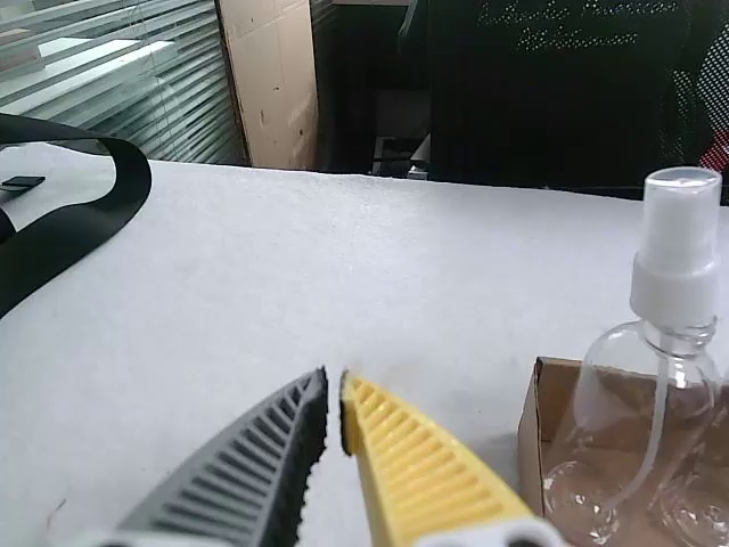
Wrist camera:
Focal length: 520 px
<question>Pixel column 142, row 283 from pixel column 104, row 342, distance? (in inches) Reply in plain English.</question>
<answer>The 3D distance between pixel column 142, row 283 and pixel column 104, row 342 comes to 1.9 inches.</answer>
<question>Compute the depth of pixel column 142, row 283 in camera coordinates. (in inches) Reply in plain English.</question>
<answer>In this image, the depth of pixel column 142, row 283 is roughly 12.6 inches.</answer>
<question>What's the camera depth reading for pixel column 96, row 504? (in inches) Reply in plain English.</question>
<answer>Pixel column 96, row 504 is at a depth of 8.7 inches.</answer>
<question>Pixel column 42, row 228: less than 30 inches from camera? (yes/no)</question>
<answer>yes</answer>
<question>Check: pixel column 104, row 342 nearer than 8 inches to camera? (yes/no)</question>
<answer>no</answer>
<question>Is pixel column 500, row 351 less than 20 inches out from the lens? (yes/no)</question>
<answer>yes</answer>
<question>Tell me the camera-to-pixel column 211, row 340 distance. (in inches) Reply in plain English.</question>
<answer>The distance from the camera to pixel column 211, row 340 is 11.5 inches.</answer>
